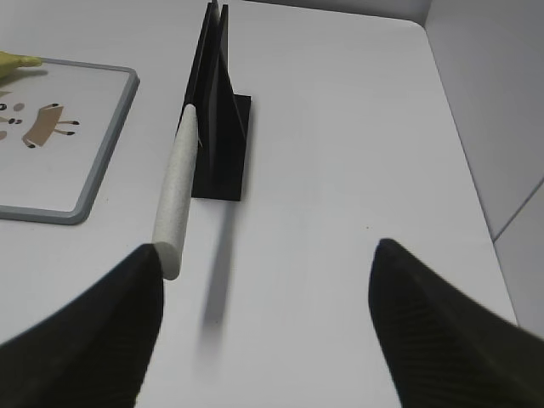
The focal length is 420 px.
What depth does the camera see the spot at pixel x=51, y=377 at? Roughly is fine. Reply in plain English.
Roughly 62 millimeters from the viewpoint.

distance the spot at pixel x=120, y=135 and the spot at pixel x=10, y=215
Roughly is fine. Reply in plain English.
That's roughly 134 millimeters.

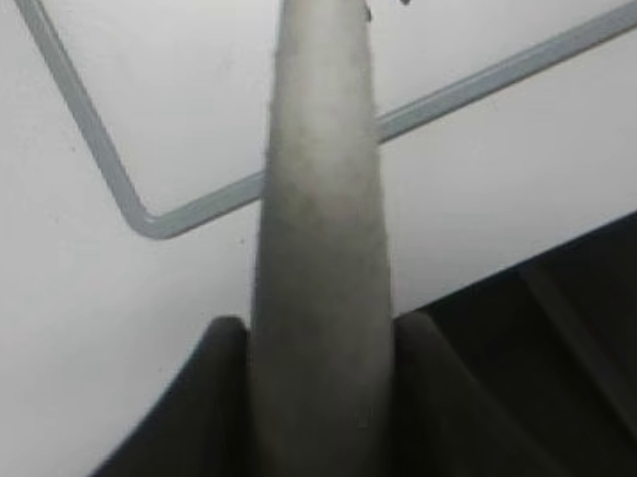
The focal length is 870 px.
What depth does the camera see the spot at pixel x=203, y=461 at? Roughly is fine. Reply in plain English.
Roughly 84 millimeters from the viewpoint.

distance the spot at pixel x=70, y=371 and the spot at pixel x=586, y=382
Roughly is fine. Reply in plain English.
That's roughly 184 millimeters.

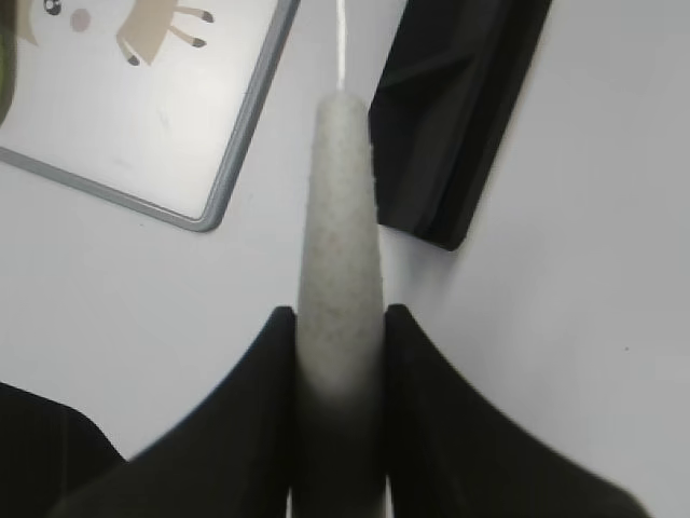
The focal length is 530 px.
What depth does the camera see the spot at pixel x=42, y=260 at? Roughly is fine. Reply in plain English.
Roughly 320 millimeters from the viewpoint.

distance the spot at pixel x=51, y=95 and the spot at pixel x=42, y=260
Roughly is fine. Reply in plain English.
That's roughly 97 millimeters.

